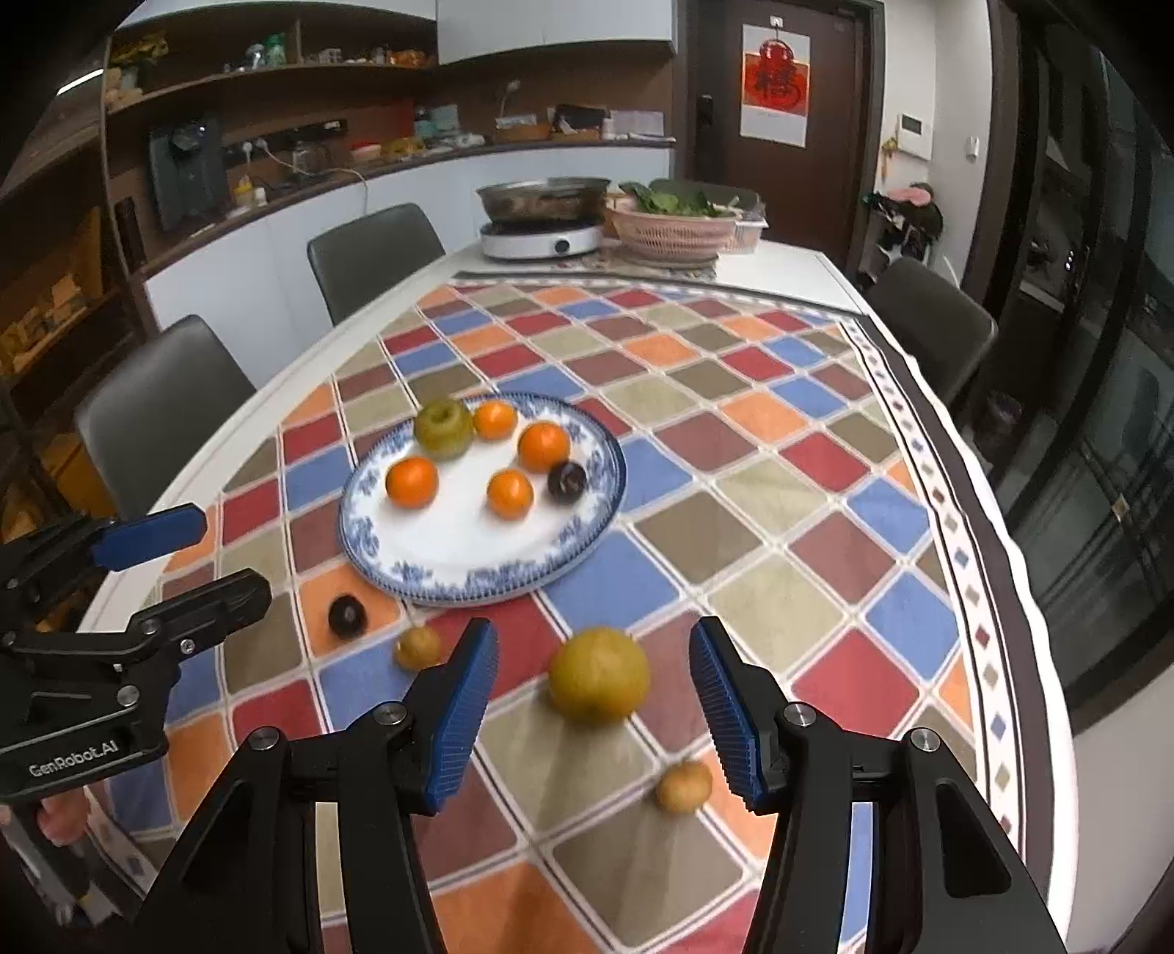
Give me the width of the green apple seen at <442, 428>, please. (in mm) Answer in JSON.
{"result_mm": 45}
Guess how far the yellowish fruit seen at <596, 674> is from the lens. (in mm) Answer in JSON.
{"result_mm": 188}
camera to the green apple seen at <442, 428> distance pls
(in mm) Answer in JSON.
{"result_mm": 323}
